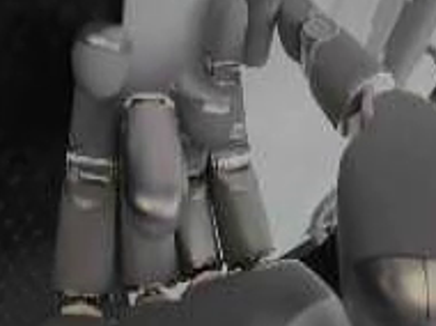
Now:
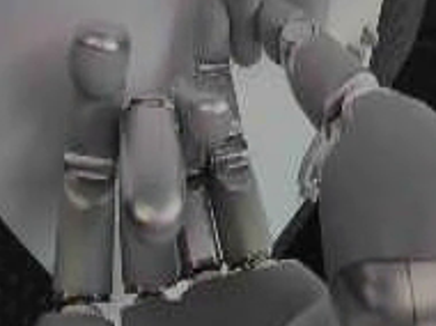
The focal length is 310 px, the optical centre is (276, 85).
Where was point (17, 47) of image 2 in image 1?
out of view
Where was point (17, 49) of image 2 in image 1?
out of view
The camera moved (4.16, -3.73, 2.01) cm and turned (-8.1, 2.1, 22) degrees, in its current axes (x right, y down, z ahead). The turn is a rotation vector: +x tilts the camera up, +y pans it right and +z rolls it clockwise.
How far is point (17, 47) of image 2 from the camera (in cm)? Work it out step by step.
In image 1: out of view, so can't triangulate
Estimated depth ≈ 7.9 cm
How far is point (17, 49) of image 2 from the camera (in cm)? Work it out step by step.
In image 1: out of view, so can't triangulate
Estimated depth ≈ 7.9 cm
